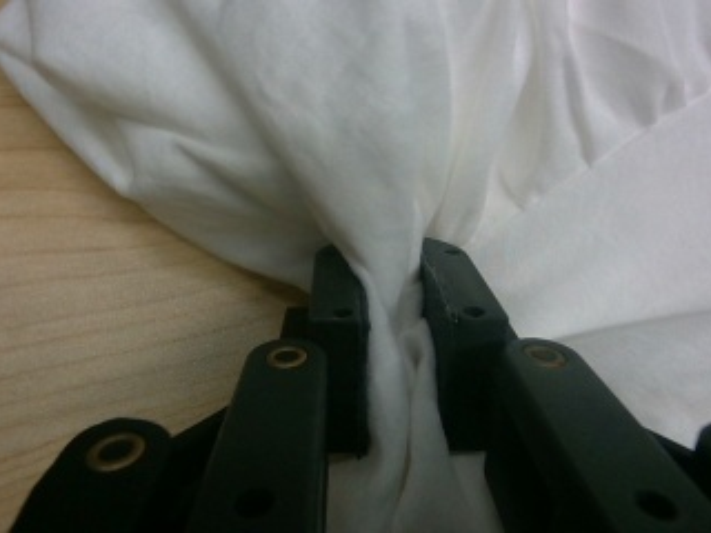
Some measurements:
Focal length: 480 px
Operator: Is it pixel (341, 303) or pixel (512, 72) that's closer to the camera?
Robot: pixel (341, 303)
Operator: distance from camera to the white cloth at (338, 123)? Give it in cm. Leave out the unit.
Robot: 9
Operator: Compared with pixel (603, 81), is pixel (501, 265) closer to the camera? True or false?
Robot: true
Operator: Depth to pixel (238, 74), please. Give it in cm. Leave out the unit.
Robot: 9
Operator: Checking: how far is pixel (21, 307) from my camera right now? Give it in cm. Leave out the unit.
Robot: 10
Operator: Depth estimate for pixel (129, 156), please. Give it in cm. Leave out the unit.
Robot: 9
